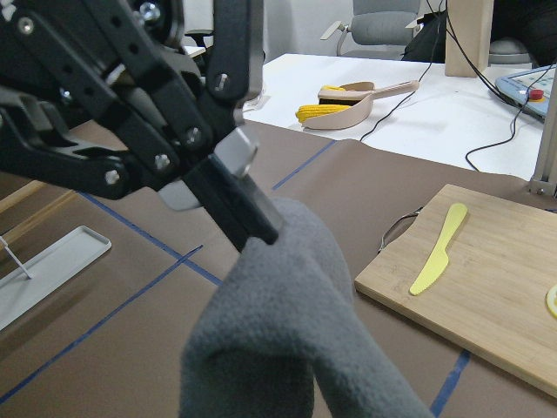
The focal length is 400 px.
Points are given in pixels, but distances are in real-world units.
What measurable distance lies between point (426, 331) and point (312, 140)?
1.636ft

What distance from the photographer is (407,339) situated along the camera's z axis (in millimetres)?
438

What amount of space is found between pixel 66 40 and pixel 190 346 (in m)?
0.130

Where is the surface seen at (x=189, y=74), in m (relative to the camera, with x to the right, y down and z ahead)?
(-0.038, -0.055, 0.168)

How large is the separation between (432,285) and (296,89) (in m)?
1.043

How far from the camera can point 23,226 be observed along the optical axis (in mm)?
790

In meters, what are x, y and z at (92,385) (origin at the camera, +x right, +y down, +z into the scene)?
(-0.220, 0.209, 0.473)

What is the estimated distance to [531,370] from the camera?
14.69 inches

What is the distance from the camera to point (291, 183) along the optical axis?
732 mm

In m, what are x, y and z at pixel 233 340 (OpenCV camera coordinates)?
(-0.018, 0.051, 0.154)

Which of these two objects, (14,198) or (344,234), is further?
(14,198)

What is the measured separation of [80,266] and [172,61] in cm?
59.3

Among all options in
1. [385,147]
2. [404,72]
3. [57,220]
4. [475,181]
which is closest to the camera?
[475,181]

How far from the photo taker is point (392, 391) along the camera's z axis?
6.23 inches

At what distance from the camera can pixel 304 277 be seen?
165 millimetres

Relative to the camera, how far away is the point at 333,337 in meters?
0.157

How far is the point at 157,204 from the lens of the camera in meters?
0.768

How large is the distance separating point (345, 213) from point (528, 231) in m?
0.245

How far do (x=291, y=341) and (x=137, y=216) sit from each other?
654 mm

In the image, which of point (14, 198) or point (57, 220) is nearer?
point (57, 220)

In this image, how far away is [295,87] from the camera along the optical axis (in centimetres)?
139.8

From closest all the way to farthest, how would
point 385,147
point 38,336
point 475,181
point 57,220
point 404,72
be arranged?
point 38,336 → point 475,181 → point 57,220 → point 385,147 → point 404,72

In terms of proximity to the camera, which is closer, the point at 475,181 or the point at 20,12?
the point at 20,12
